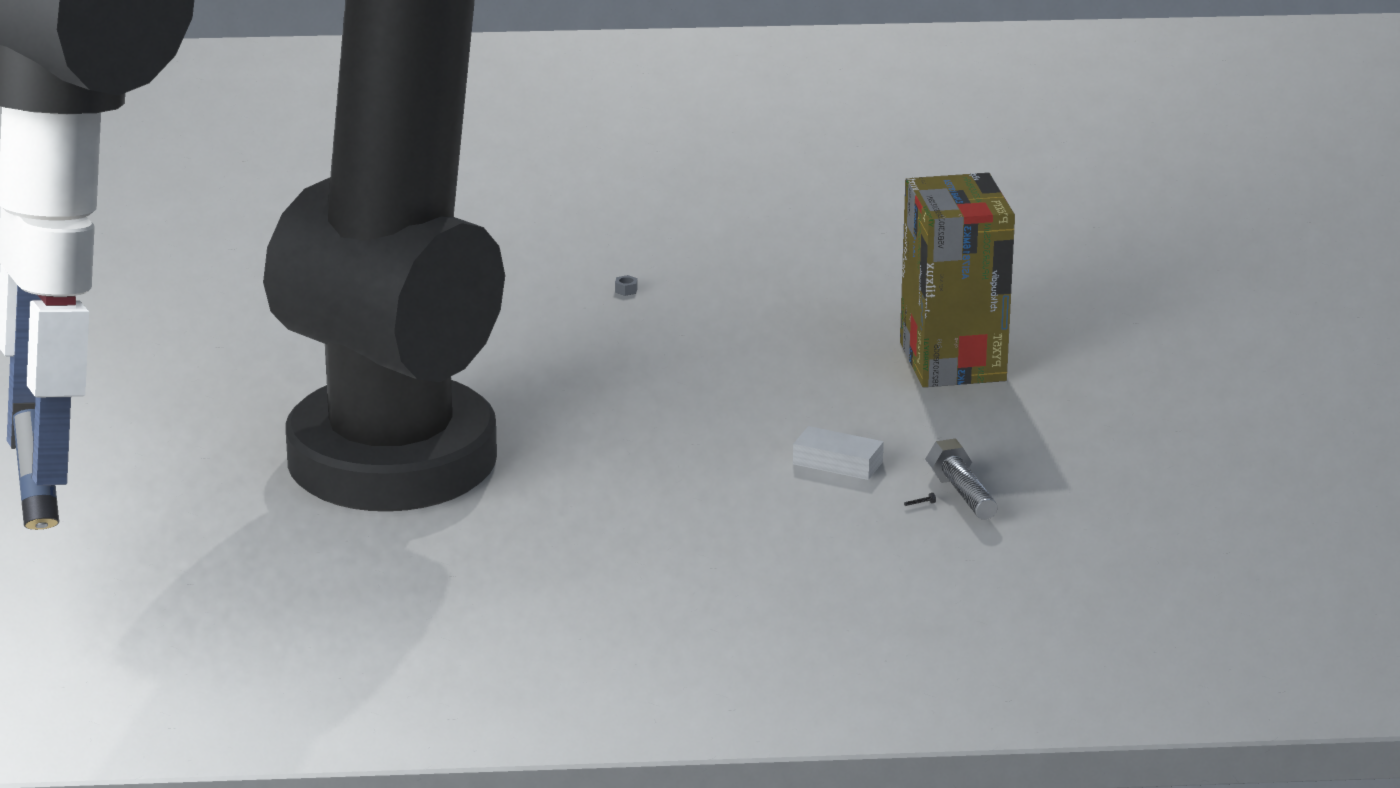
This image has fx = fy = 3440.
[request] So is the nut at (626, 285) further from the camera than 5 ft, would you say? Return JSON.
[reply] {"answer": true}
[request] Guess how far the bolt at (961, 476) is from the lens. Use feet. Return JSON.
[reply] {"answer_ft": 7.5}
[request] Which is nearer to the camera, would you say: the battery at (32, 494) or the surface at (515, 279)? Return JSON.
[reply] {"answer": "battery at (32, 494)"}
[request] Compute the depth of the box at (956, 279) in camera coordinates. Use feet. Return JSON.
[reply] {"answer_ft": 7.9}
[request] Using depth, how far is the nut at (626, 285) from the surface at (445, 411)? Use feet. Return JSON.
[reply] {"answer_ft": 1.0}
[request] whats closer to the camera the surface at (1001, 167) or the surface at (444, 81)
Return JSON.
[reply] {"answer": "surface at (444, 81)"}
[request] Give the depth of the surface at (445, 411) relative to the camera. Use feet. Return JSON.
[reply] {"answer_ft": 7.5}
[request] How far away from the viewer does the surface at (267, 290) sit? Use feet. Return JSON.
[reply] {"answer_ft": 7.4}
